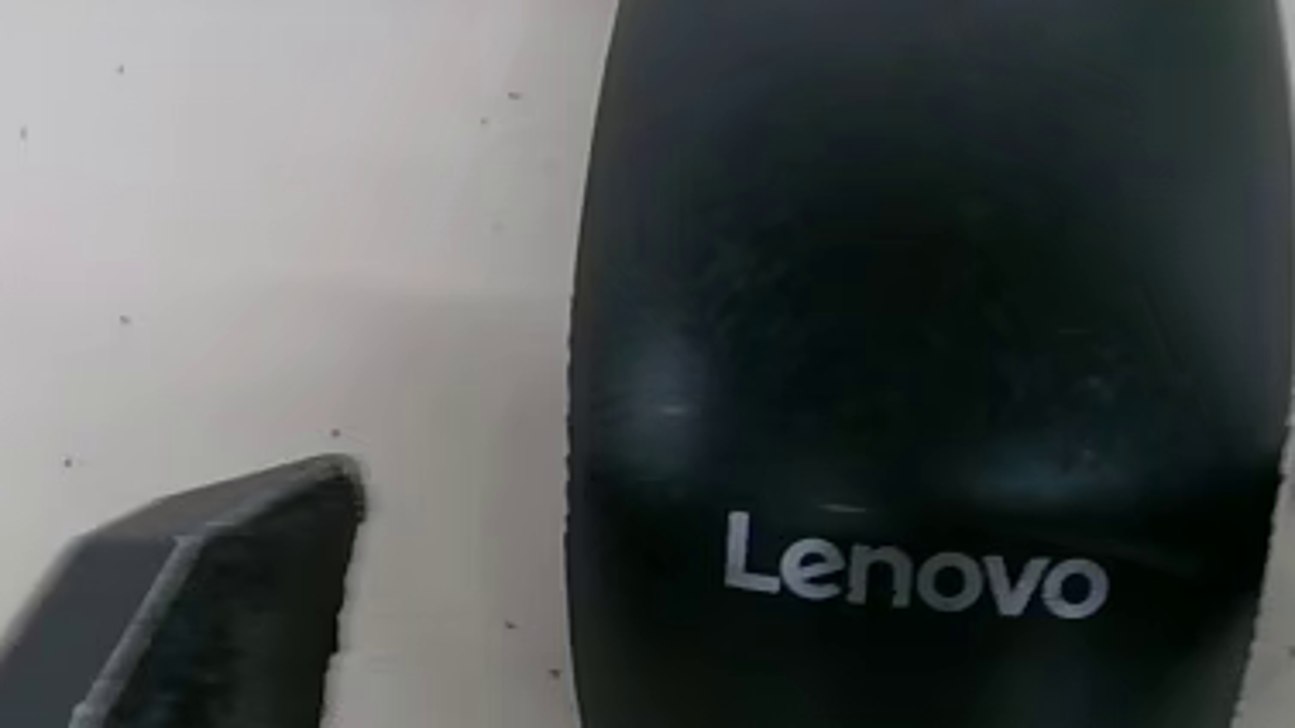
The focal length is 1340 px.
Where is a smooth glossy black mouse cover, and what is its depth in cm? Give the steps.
Position in the image: (932, 314)
Opposite edges: (575, 321), (1293, 334)
Size in pixels = √((1293 - 575)² + (334 - 321)²) = 718 px
Physical size ≈ 5.3 cm
Depth = focal length × physical size / size in pixels = 1340 × 5.3 / 718 = 9.9 cm
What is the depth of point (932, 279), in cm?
9.3
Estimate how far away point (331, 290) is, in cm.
12.7
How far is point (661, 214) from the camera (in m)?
0.100
